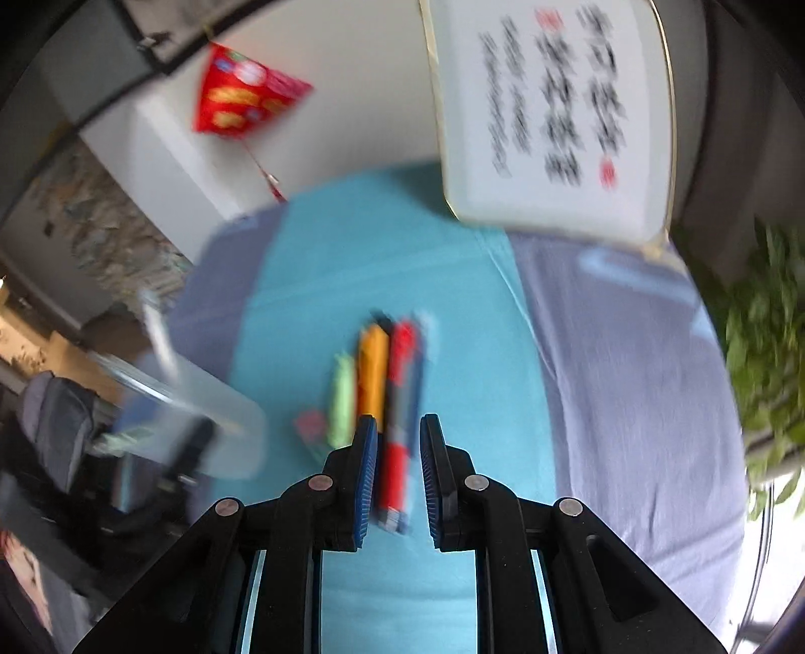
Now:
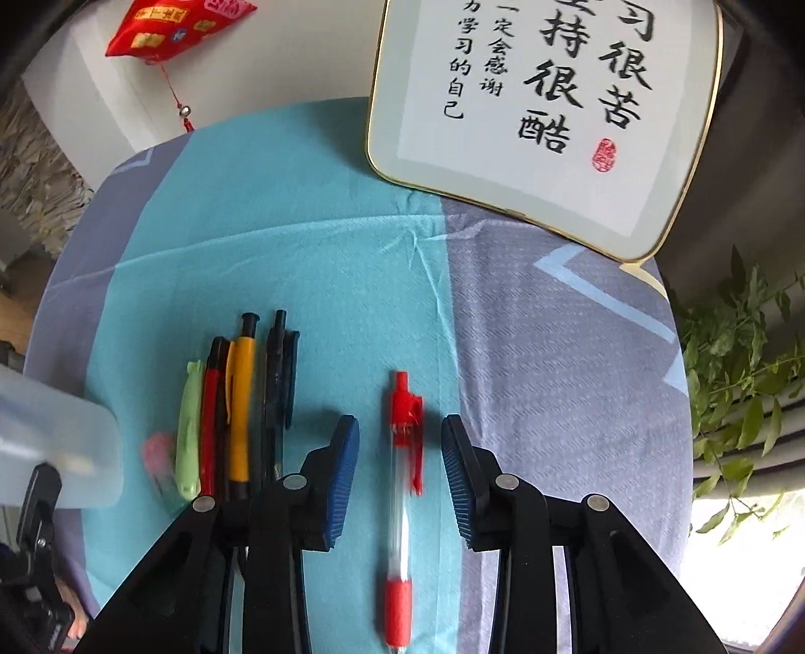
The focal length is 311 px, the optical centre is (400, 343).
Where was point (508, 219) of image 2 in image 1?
[554, 235]
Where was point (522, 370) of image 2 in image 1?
[579, 335]
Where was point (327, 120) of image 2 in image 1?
[407, 180]
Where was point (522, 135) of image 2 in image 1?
[548, 170]
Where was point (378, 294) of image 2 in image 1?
[473, 298]
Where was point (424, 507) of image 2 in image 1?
[523, 437]
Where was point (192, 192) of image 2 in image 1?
[306, 243]
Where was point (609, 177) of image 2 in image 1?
[616, 187]
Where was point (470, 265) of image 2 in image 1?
[532, 271]
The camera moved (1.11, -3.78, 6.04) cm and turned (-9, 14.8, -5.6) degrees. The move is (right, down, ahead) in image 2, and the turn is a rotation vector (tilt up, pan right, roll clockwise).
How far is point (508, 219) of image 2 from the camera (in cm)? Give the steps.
Same point in image 1: (554, 235)
Lens distortion: too large to triangulate
Depth ~ 16.3 cm
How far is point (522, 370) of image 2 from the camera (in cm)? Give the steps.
Same point in image 1: (579, 335)
Lens distortion: too large to triangulate
Depth ~ 13.5 cm
